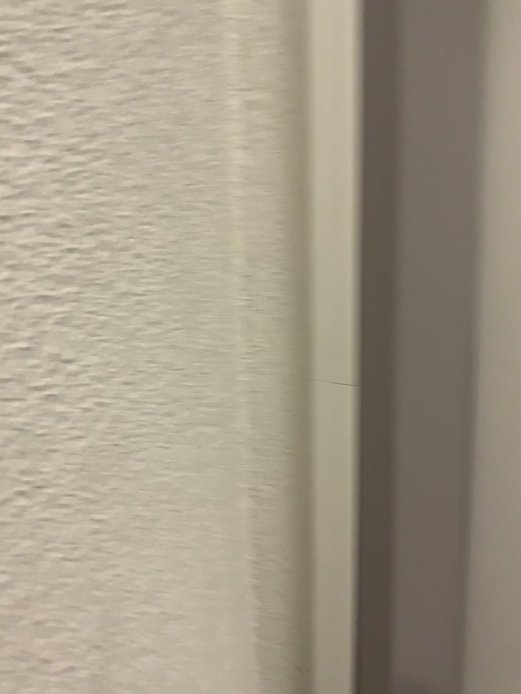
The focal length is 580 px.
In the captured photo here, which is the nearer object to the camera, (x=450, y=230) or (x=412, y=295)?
(x=450, y=230)

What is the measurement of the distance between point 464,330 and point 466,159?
14 cm

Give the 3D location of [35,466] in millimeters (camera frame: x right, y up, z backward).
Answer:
(-87, -49, -226)

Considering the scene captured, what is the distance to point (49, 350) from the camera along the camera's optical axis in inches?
9.1

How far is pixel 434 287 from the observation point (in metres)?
0.44

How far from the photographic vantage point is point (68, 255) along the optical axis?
24cm

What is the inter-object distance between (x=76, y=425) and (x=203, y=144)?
0.72 ft

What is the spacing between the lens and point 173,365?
1.15ft

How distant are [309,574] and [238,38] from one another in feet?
1.39

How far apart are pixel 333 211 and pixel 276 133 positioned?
0.09 metres

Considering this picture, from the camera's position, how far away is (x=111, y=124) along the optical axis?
0.27 m

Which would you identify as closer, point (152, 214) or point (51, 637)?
point (51, 637)

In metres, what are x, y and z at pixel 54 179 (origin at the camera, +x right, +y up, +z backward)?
(-0.08, 0.06, -0.23)

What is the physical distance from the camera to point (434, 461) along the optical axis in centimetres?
47

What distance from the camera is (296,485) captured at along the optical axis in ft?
1.57

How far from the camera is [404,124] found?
403mm

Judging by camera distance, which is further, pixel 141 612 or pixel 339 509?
pixel 339 509

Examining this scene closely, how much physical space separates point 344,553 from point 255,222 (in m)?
0.26

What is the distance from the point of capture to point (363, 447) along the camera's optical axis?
0.42 metres

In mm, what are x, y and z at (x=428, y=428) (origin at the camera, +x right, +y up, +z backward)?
(134, -71, -460)

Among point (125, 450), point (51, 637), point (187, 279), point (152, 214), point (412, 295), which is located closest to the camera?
point (51, 637)

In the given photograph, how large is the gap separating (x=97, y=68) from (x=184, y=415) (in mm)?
201

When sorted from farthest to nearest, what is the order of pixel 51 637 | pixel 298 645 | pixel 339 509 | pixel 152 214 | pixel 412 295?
pixel 298 645 > pixel 412 295 > pixel 339 509 > pixel 152 214 > pixel 51 637
